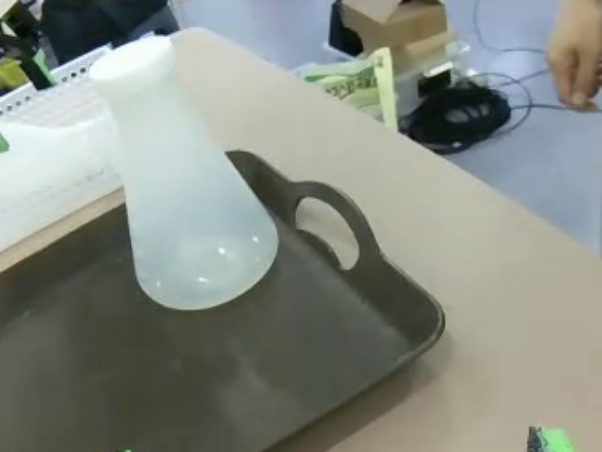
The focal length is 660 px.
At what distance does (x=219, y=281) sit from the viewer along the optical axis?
432mm

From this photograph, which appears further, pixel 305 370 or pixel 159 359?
pixel 159 359

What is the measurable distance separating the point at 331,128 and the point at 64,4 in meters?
2.27

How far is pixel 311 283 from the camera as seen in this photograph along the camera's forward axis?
1.462 ft

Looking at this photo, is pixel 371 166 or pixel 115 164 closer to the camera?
pixel 371 166

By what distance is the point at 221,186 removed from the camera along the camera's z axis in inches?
16.60

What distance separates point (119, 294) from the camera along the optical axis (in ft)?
1.60

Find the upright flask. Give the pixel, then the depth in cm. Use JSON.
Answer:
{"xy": [179, 192], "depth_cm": 40.6}

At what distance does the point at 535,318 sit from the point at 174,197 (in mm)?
232

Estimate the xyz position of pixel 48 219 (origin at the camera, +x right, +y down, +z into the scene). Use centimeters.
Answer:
(-23.6, -1.0, 59.1)

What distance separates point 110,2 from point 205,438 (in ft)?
8.09

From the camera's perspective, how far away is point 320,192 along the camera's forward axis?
46.4 cm

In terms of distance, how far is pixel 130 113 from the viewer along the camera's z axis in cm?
37.5

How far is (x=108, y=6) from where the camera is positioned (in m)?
2.50

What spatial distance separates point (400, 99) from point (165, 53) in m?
1.96

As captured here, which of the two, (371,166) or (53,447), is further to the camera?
(371,166)

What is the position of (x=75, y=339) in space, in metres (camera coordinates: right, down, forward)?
(-0.164, 0.080, 0.457)

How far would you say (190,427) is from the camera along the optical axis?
372mm
